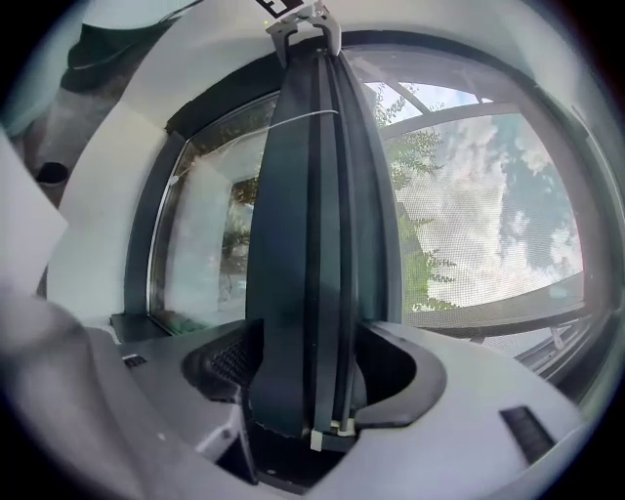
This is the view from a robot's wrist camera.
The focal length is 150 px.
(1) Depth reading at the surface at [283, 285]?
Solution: ~11.9 cm
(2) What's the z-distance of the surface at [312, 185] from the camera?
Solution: ~12.5 cm
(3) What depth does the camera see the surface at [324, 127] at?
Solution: ~12.8 cm
